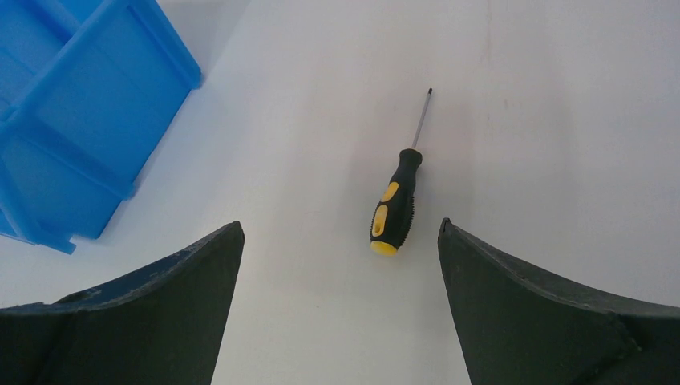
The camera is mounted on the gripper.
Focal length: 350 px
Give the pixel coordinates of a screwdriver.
(x=393, y=204)
